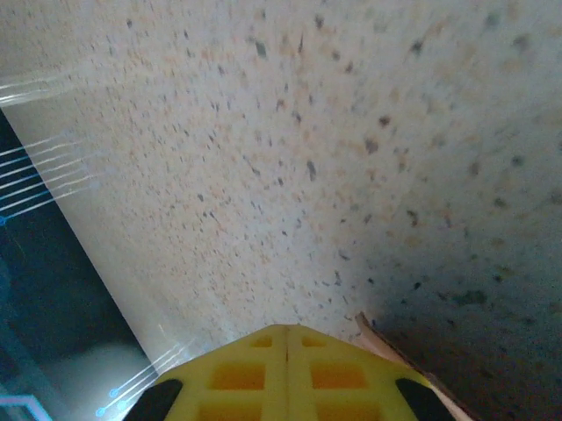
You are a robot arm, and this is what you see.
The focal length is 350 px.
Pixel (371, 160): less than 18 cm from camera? yes
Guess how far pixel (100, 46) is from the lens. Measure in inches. 6.0
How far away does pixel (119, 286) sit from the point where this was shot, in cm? 50.8
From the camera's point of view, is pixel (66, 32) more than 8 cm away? yes
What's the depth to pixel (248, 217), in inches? 4.9
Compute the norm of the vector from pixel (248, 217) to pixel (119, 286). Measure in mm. 458
